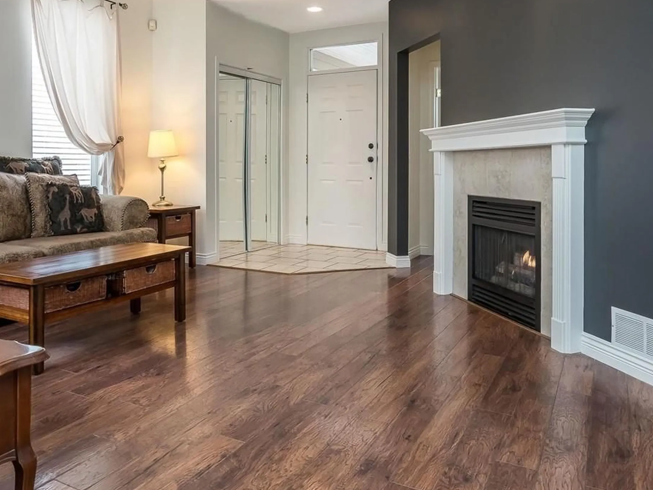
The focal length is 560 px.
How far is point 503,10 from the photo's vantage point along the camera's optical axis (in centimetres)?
343

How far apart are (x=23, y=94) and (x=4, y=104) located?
0.61 feet

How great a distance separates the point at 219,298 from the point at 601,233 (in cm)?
257

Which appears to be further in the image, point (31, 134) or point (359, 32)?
point (359, 32)

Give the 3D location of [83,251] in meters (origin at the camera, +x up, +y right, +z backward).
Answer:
(-0.03, -1.51, -3.48)

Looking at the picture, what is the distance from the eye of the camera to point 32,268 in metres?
2.79

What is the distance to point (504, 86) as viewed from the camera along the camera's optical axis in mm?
3485

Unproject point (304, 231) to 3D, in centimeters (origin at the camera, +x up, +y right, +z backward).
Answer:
(18, -26, -676)

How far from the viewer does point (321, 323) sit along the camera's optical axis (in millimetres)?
3447

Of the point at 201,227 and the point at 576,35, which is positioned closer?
the point at 576,35

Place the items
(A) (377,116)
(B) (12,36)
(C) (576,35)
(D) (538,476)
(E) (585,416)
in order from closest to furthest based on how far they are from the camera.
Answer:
(D) (538,476)
(E) (585,416)
(C) (576,35)
(B) (12,36)
(A) (377,116)

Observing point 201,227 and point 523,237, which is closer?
point 523,237

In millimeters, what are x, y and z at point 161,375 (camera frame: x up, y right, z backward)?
(-577, -743, -2581)

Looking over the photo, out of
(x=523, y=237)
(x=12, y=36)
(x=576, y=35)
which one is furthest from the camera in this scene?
(x=12, y=36)

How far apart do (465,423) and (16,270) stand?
219 centimetres

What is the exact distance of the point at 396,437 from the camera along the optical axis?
6.61 feet

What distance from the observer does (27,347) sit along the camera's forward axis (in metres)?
1.24

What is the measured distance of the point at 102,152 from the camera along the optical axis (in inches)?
198

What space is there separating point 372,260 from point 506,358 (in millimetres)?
2932

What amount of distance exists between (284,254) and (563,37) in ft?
12.5

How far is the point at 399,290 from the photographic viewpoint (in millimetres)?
4419

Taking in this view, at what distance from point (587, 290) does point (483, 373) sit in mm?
759

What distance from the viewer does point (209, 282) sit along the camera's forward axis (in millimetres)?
4711
